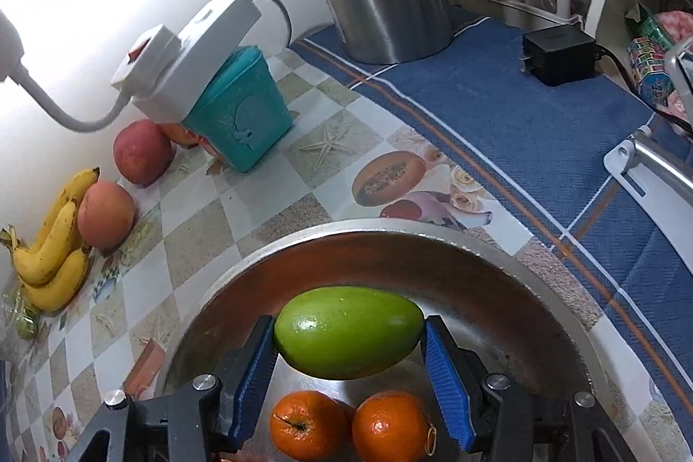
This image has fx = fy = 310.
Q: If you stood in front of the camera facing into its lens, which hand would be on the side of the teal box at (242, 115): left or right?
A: right
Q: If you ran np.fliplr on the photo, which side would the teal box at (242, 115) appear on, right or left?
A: right
